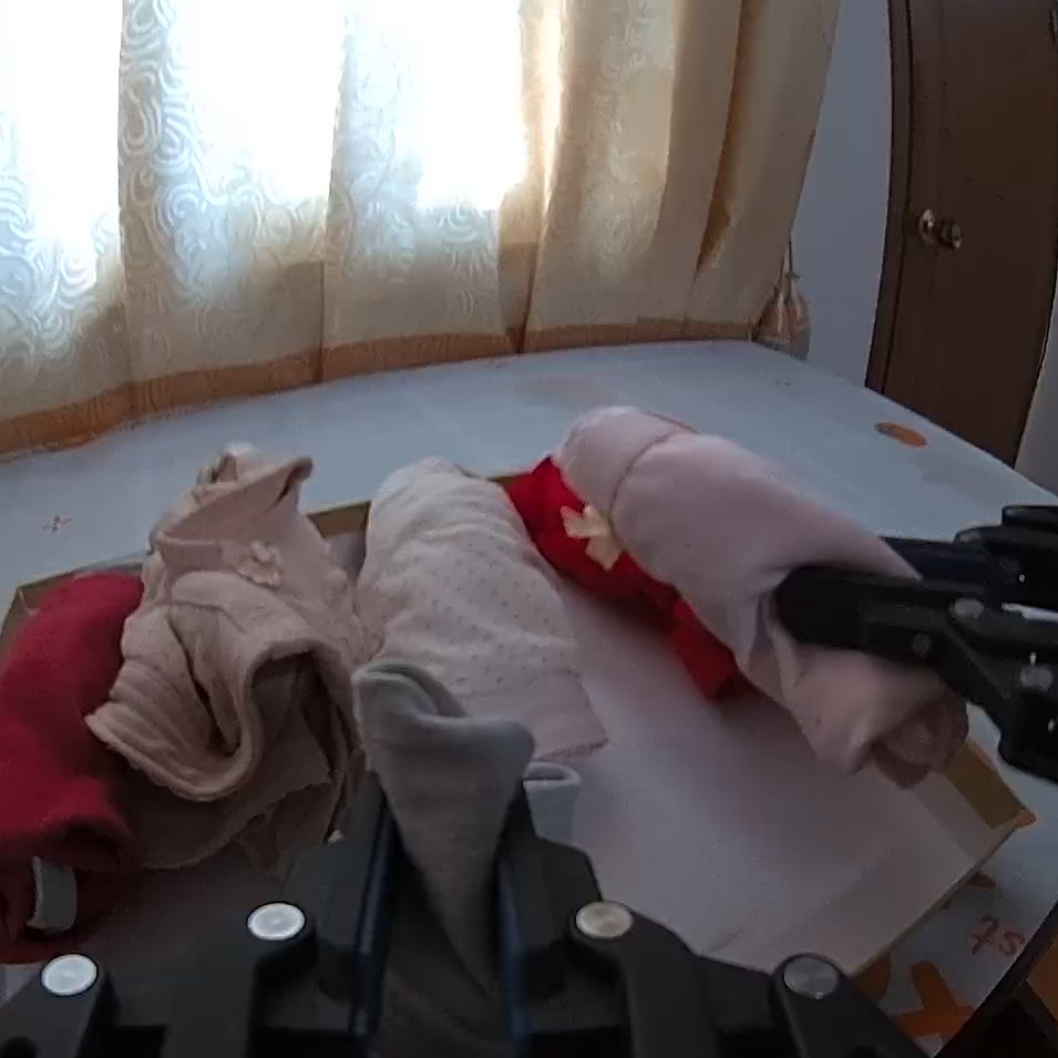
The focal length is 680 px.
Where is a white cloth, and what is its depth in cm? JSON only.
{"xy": [458, 596], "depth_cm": 17.5}
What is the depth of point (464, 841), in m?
0.091
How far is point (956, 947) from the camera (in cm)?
12.8
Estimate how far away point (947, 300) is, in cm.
73.7
